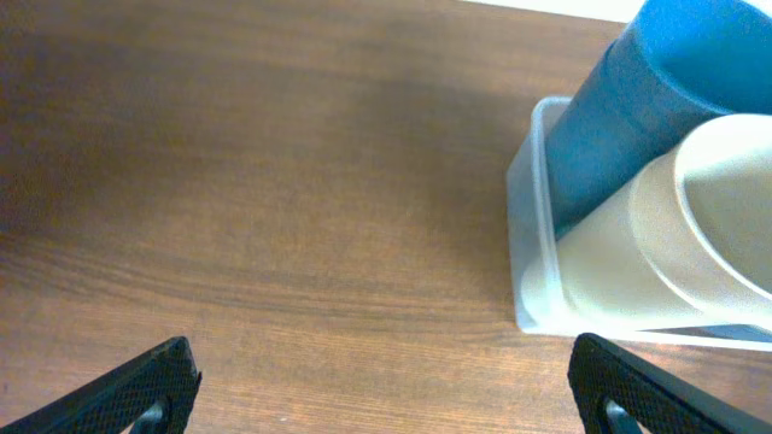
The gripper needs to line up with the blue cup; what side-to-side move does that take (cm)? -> 19.7 cm to the right
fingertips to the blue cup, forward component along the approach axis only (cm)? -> 20.4 cm
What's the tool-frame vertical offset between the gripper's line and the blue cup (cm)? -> 4.5 cm up
